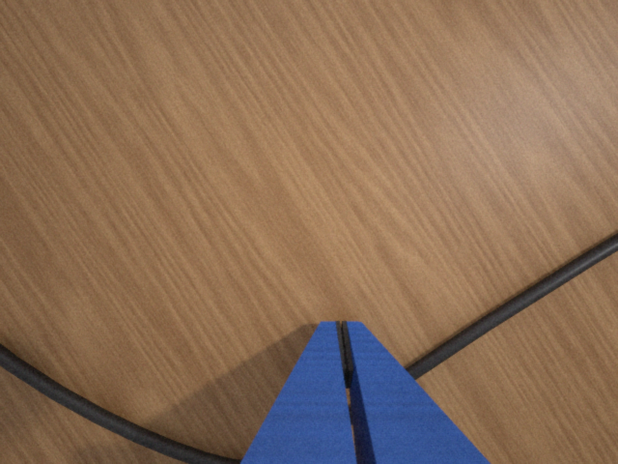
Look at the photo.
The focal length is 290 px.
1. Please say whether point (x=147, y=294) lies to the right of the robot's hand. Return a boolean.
false
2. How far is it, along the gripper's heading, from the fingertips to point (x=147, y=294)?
Looks like 1.3 centimeters.
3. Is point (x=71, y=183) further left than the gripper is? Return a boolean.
true
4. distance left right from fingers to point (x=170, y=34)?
7.5 centimeters left, approximately.
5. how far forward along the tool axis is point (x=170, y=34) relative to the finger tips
Point (x=170, y=34): 7.0 centimeters.
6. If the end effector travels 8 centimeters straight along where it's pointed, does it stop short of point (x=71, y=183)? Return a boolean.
false
